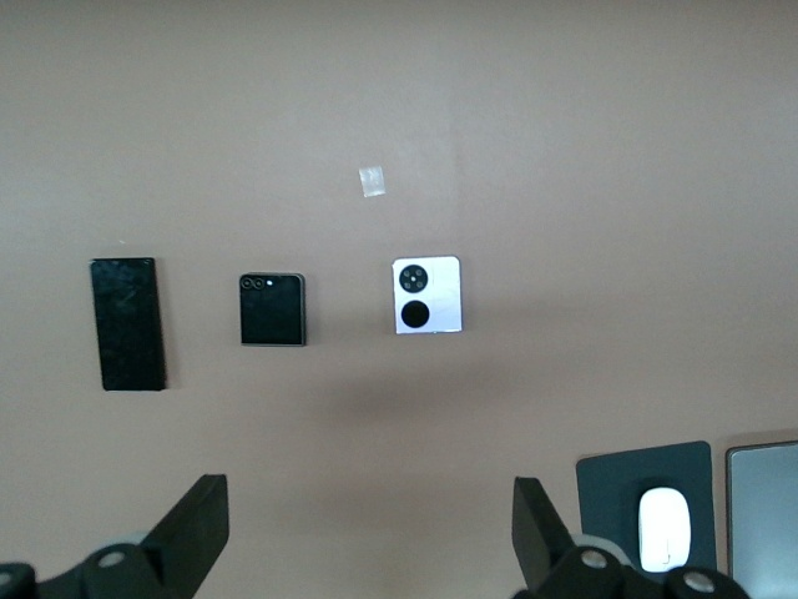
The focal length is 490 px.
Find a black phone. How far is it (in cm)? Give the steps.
Position in the image: (122, 281)
Endpoints: (121, 259), (135, 389)
Apparent size = √((135 - 121)² + (389 - 259)²) = 131 px
Physical size ≈ 15.2 cm
Distance = focal length × physical size / apparent size = 490 × 15.2 / 131 = 56.9 cm
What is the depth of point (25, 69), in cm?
51.7
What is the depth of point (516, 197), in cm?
53.2
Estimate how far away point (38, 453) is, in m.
0.589
